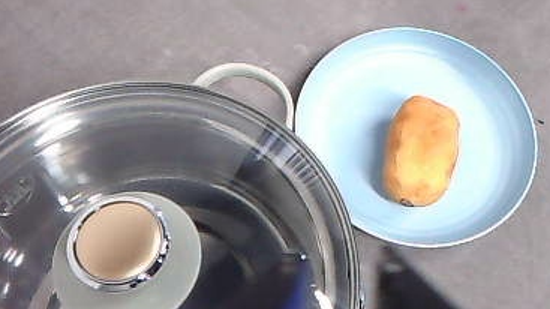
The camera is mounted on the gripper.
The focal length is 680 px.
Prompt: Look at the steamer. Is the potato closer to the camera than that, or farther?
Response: farther

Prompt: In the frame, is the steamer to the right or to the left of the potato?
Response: left

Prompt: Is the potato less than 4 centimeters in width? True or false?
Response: false

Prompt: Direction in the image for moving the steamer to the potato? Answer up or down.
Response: up

